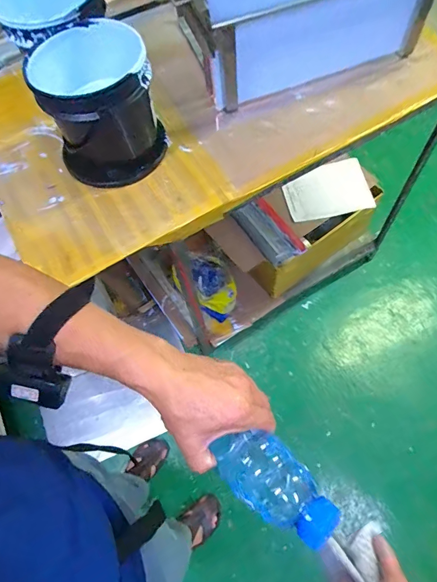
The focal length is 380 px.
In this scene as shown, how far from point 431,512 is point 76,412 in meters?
1.284

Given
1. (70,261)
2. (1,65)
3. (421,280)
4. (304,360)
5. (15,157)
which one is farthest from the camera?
(421,280)

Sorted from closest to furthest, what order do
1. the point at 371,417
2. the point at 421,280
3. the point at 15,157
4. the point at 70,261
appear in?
the point at 70,261 → the point at 15,157 → the point at 371,417 → the point at 421,280

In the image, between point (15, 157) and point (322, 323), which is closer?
point (15, 157)

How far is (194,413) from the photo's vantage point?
1.108 ft

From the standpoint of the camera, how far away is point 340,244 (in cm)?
138.5

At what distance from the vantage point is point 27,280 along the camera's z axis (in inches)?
12.75

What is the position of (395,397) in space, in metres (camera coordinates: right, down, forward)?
(0.636, 0.386, 1.327)

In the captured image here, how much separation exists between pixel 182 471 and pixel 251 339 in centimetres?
53.6

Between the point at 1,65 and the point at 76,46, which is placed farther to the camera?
the point at 1,65

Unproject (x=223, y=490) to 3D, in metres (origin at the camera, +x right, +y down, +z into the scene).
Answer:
(0.018, 0.655, 1.208)

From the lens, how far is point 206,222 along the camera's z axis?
2.443 ft

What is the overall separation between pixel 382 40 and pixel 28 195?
0.815 metres

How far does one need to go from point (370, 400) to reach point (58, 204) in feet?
3.924

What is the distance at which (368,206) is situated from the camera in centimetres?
129.5

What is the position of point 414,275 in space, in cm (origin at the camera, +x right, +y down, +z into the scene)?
(88.4, -6.7, 168.8)

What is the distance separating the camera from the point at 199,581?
1.173 meters

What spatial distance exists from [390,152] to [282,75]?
55.02 inches

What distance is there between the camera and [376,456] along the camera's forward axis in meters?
1.286

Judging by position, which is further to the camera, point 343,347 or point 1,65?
point 343,347

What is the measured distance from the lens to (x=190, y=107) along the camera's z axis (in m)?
0.842

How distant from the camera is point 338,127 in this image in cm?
82.7

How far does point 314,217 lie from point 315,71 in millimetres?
524
